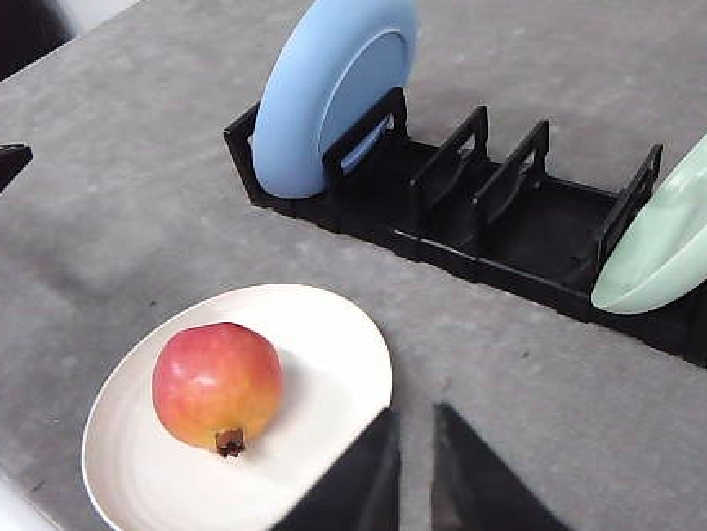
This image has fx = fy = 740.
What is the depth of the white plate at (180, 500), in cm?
46.4
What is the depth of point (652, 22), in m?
0.77
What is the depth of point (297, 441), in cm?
47.3
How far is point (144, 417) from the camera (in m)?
0.50
